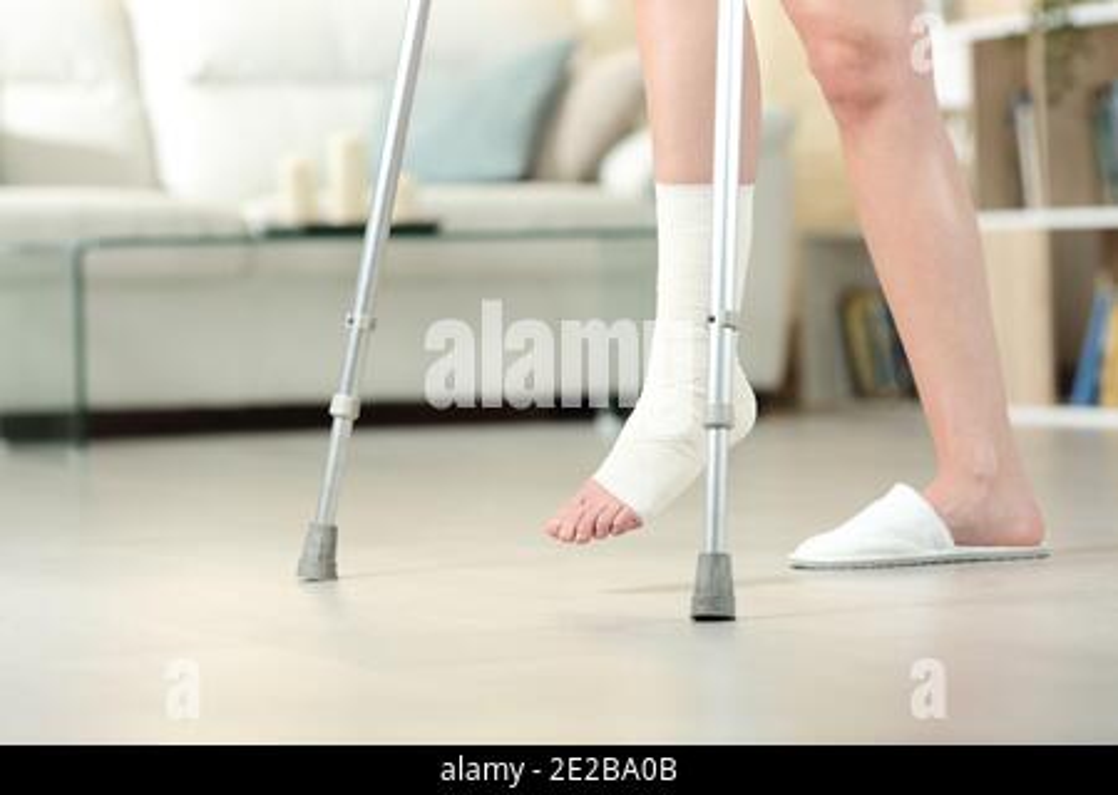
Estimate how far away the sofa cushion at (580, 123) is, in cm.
670.0
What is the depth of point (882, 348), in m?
7.121
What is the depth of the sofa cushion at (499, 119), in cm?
676.6
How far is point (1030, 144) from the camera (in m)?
6.386
